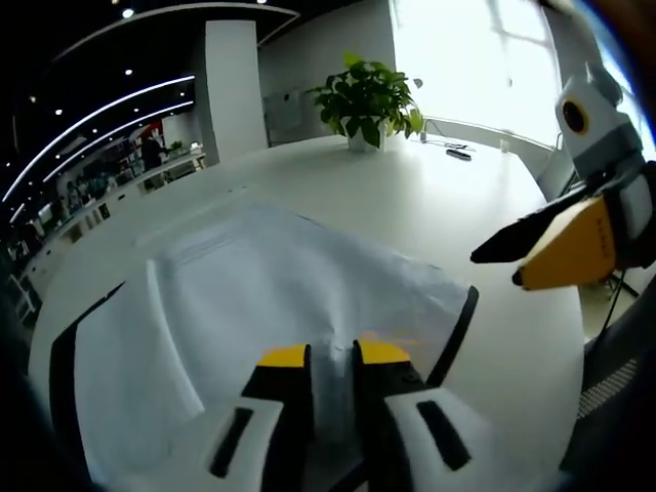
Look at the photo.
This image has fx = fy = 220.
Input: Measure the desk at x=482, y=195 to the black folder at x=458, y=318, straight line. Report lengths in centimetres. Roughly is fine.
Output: 32
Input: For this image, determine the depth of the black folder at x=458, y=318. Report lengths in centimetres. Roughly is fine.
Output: 13
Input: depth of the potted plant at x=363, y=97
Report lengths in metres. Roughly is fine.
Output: 0.54
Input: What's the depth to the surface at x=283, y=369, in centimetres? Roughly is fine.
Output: 8
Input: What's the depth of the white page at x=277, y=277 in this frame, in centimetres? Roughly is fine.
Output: 18
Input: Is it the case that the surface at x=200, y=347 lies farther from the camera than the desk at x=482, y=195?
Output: No
